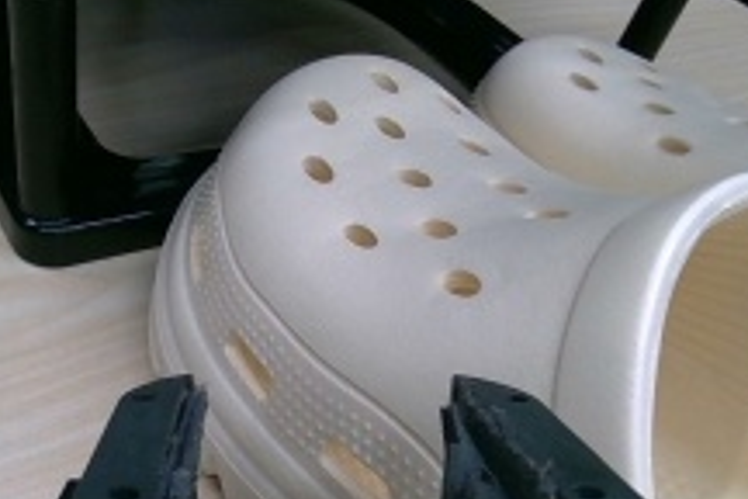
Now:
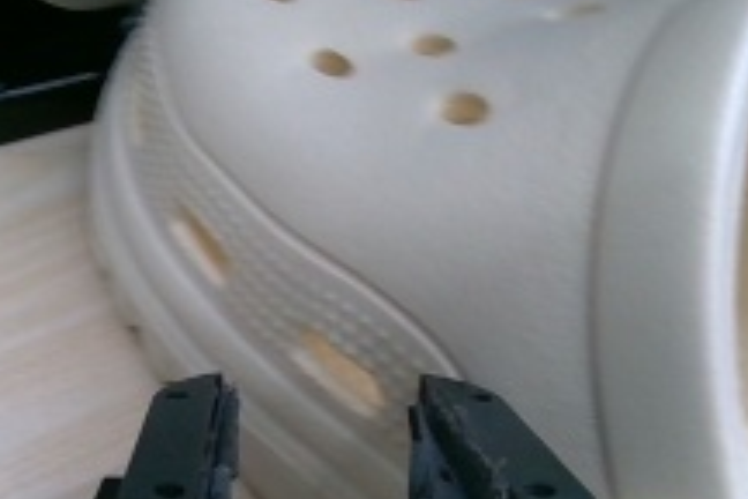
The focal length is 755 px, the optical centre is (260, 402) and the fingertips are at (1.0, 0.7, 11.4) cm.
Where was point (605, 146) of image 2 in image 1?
[563, 324]
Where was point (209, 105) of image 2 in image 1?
[258, 261]
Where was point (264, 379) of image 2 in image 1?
[295, 478]
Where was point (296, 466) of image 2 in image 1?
out of view
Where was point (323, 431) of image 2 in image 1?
out of view
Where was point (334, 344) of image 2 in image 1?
[354, 454]
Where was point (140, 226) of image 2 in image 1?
[197, 347]
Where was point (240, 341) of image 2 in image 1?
[276, 445]
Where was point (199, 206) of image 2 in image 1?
[249, 336]
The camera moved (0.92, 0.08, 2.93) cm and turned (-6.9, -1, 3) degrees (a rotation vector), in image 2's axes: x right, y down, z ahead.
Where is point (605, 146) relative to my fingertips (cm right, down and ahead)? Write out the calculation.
In image 1: (563, 324)
Lens distortion: small
Without the rotation = (563, 324) rotated by (6.9, 1, -3) degrees = (578, 213)
Disparity in y = 213 - 146 = 67 px
Pixels from centre = 213 - 402 = -189 px
Depth = (focal length · move down - pixels from centre · move ahead) / disparity = (755 · 0.08 - (-189) · 2.93) / 67 = (60.4 - (-553.77)) / 67 = 614.17 / 67 = 9.2 cm
Right of the camera = (x - centre x) · depth / focal length = (605 - 260) · 9.2 / 755 = 4.2 cm
Down from the camera = (y - centre y) · depth / focal length = (146 - 402) · 9.2 / 755 = -3.1 cm
Offset = (right, down, depth) - fingertips = (4.2, -3.1, 9.2) - (1.0, 0.7, 11.4) = (3.2, -3.8, -2.2) cm
Would the fingertips close on that exact spot? no
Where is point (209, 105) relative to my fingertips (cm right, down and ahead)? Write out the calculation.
In image 1: (258, 261)
Lens distortion: small
Without the rotation = (258, 261) rotated by (6.9, 1, -3) degrees = (261, 164)
Disparity in y = 164 - 105 = 59 px
Pixels from centre = 164 - 402 = -238 px
Depth = (focal length · move down - pixels from centre · move ahead) / disparity = (755 · 0.08 - (-238) · 2.93) / 59 = (60.4 - (-697.34)) / 59 = 757.74 / 59 = 12.8 cm
Right of the camera = (x - centre x) · depth / focal length = (209 - 260) · 12.8 / 755 = -0.9 cm
Down from the camera = (y - centre y) · depth / focal length = (105 - 402) · 12.8 / 755 = -5.0 cm
Offset = (right, down, depth) - fingertips = (-0.9, -5.0, 12.8) - (1.0, 0.7, 11.4) = (-1.9, -5.7, 1.4) cm
Would the fingertips close on that exact spot? no
